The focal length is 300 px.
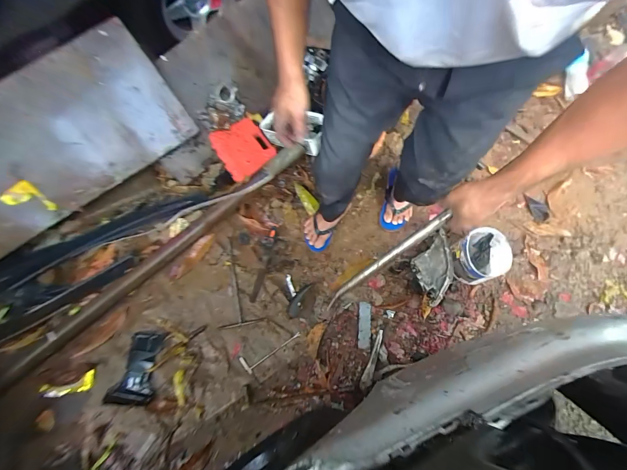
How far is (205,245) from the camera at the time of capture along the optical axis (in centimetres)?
110.2

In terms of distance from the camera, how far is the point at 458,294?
1083 millimetres

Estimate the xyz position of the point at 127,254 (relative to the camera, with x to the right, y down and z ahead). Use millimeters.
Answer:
(-692, 73, 1132)

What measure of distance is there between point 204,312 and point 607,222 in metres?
1.625

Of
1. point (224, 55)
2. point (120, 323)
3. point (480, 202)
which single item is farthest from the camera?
point (224, 55)

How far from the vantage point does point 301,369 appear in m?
1.015

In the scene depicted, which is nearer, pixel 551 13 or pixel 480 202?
pixel 551 13

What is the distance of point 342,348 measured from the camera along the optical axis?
1.032 meters

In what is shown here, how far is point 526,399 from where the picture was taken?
34.3 cm

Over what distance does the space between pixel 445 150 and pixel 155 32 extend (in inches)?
58.08

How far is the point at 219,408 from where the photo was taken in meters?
0.994

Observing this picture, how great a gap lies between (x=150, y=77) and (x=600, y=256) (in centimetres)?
181.3

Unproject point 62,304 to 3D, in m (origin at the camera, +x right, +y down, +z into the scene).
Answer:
(-0.912, 0.253, 1.108)

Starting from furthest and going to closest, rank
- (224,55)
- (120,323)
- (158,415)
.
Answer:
(224,55) > (120,323) > (158,415)

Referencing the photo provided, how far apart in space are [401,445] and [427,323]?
755mm

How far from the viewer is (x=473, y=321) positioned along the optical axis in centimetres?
105.4

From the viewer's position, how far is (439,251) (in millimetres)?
1064

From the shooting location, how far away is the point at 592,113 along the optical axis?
0.333 m

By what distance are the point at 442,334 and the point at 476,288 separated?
214mm

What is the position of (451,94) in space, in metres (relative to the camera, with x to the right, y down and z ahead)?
(0.225, -0.230, 0.499)

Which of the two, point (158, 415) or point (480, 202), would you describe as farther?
point (158, 415)

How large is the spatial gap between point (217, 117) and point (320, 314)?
0.826m

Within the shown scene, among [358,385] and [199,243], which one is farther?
[199,243]
